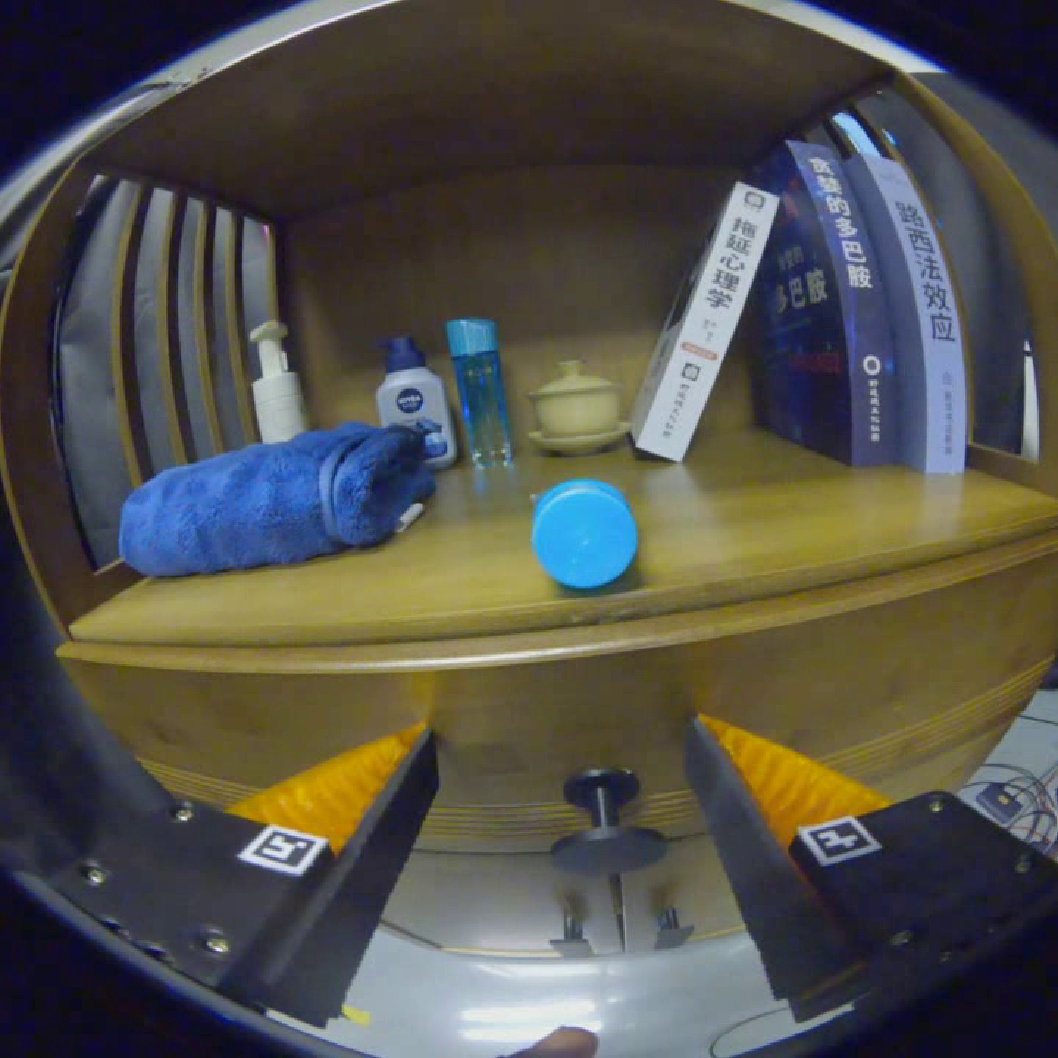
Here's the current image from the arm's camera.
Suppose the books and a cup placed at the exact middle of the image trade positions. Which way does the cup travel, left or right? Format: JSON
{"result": "right"}

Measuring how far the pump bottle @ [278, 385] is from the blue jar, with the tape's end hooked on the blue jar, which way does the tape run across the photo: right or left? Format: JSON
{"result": "left"}

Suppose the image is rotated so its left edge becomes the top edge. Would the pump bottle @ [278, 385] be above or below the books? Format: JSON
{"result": "above"}

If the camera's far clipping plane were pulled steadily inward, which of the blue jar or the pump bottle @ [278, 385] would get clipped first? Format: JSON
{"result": "the pump bottle"}

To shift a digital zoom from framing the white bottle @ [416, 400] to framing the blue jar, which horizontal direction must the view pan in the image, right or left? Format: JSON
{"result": "right"}

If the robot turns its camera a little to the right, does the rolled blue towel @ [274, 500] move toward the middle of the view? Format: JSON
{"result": "no"}

